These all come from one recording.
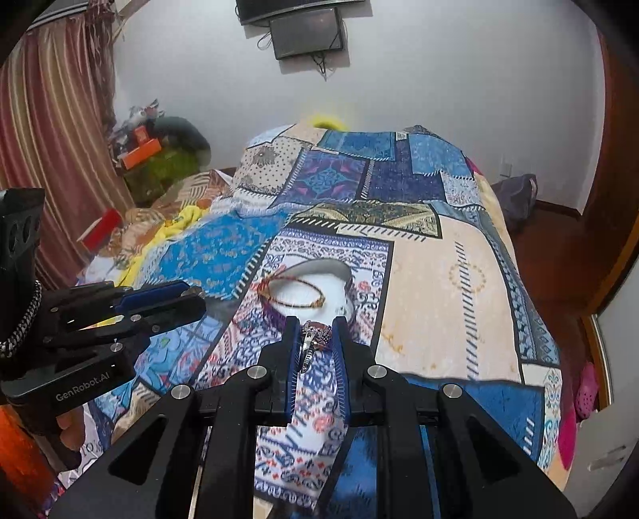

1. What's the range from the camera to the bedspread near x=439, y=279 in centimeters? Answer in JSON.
{"value_cm": 28}
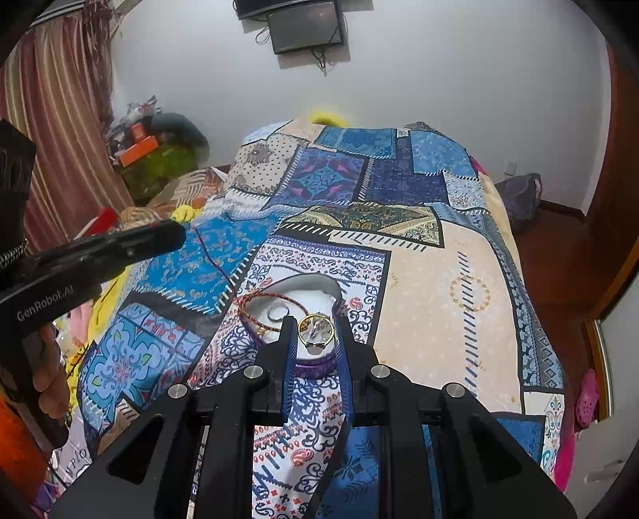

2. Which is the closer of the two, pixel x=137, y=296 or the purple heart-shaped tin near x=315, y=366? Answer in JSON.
{"value": "purple heart-shaped tin near x=315, y=366"}
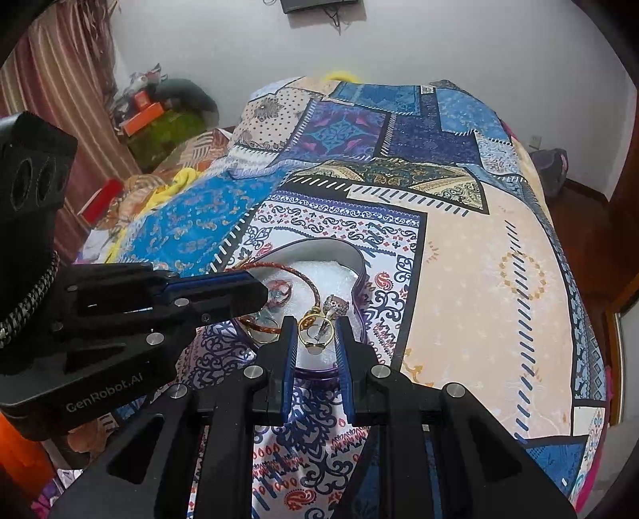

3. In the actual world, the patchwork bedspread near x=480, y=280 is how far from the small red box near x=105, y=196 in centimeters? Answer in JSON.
{"value_cm": 140}
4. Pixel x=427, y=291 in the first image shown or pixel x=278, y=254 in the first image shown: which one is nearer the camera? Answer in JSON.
{"value": "pixel x=427, y=291 in the first image shown"}
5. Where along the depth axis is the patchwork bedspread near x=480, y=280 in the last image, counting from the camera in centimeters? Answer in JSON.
{"value_cm": 17}
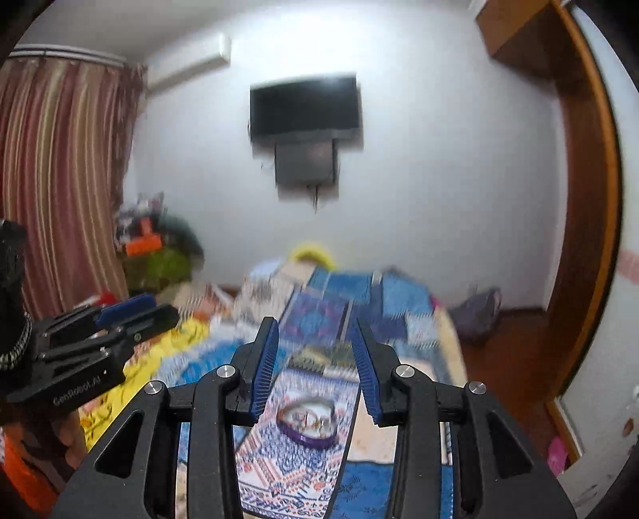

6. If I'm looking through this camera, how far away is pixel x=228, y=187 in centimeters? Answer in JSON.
{"value_cm": 171}
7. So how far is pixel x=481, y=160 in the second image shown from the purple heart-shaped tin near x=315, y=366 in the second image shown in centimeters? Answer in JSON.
{"value_cm": 163}
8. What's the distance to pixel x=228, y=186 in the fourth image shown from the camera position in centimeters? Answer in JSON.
{"value_cm": 171}
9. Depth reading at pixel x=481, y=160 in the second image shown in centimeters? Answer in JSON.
{"value_cm": 118}
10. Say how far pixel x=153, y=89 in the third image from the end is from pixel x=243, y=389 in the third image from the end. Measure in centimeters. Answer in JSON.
{"value_cm": 224}
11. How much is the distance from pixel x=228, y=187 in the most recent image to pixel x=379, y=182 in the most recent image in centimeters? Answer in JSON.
{"value_cm": 109}
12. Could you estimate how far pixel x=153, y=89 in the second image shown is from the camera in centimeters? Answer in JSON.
{"value_cm": 128}
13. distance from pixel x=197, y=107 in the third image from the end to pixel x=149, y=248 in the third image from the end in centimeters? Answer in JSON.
{"value_cm": 184}
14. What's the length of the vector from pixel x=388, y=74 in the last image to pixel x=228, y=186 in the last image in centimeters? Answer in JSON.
{"value_cm": 141}
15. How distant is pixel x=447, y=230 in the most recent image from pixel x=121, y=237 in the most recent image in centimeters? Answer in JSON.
{"value_cm": 243}
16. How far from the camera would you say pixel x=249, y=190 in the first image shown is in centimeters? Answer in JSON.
{"value_cm": 62}
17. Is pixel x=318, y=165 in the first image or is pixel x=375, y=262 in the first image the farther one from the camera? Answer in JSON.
{"value": "pixel x=318, y=165 in the first image"}
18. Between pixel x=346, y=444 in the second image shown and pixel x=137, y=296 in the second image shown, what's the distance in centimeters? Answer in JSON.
{"value_cm": 35}
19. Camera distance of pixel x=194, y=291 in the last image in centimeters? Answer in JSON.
{"value_cm": 126}
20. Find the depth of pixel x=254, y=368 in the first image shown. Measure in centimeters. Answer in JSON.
{"value_cm": 8}
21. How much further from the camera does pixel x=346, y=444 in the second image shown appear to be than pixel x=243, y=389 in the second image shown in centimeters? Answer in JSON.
{"value_cm": 8}
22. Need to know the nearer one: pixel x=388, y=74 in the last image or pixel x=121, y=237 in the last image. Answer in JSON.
{"value": "pixel x=388, y=74 in the last image"}
